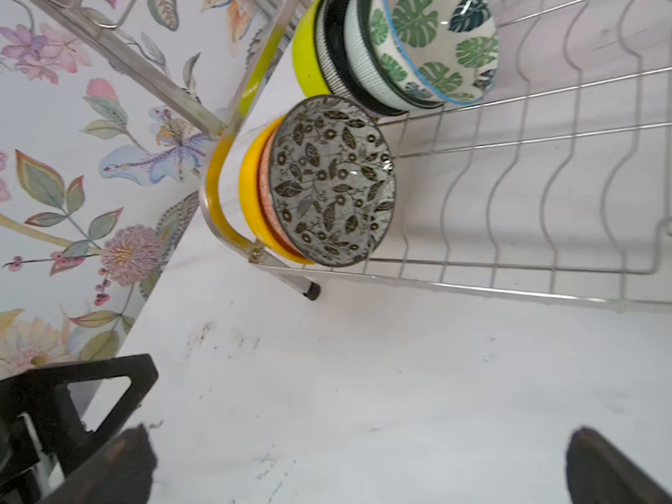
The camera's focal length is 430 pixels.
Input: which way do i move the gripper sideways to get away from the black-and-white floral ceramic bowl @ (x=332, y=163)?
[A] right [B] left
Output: [A] right
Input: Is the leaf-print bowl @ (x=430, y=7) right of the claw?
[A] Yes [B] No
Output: [A] Yes
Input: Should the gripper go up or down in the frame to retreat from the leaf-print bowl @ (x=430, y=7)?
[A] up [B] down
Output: [B] down
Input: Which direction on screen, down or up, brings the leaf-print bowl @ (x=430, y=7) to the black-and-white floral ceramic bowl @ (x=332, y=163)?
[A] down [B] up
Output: [A] down
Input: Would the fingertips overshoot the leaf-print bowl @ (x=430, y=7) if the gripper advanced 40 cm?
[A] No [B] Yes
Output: [B] Yes
